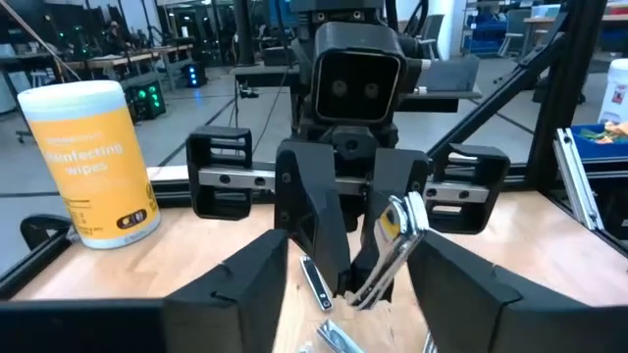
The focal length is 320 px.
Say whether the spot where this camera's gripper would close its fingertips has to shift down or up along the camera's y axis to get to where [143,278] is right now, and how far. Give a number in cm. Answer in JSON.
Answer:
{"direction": "down", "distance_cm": 10.2}

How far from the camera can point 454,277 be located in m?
0.075

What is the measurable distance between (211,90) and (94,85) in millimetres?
5163

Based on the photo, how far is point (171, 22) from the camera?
16.043 ft

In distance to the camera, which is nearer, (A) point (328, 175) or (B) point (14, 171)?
(A) point (328, 175)

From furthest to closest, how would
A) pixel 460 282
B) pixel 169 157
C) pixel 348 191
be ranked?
pixel 169 157 > pixel 348 191 > pixel 460 282

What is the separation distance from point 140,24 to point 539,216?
565.3cm

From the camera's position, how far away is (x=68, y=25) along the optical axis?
3.656 meters

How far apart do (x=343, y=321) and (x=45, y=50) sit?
452.0 cm

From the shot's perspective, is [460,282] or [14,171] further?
[14,171]

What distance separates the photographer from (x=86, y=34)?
3899mm

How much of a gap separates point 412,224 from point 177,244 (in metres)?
0.425

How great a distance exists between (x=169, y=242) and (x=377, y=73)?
0.394 meters

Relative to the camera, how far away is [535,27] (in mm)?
3839

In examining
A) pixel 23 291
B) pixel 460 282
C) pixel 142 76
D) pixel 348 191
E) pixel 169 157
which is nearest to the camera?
pixel 460 282

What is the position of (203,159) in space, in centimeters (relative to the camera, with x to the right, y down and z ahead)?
(-6.7, -1.2, 18.7)

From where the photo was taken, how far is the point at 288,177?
166 mm

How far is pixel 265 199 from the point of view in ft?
1.734

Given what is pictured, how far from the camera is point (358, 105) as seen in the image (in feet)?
0.612

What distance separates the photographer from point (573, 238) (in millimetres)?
404

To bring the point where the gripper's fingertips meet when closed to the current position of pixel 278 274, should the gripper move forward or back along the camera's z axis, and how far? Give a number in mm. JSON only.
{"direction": "back", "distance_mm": 22}

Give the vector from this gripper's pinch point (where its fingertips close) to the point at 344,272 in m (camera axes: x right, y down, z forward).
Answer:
(0.001, 0.016, 0.010)

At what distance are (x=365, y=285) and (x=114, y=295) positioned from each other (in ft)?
1.200

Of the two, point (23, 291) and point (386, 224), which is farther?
point (23, 291)

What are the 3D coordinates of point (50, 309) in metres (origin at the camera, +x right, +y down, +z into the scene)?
(-0.030, 0.015, 0.035)

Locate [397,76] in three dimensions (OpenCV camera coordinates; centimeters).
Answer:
(4.4, -5.6, 17.3)

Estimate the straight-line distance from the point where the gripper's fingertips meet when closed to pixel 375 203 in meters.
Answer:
0.045
